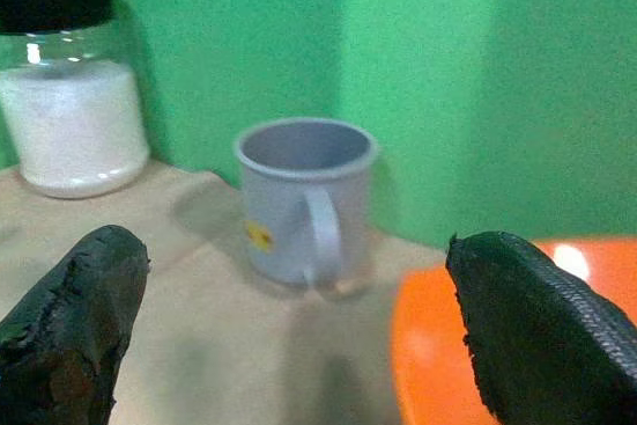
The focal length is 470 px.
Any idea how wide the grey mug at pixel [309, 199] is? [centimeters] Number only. 7.4
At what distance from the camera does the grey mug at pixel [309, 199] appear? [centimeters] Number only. 24.5
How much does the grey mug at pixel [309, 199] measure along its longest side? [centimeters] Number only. 11.0
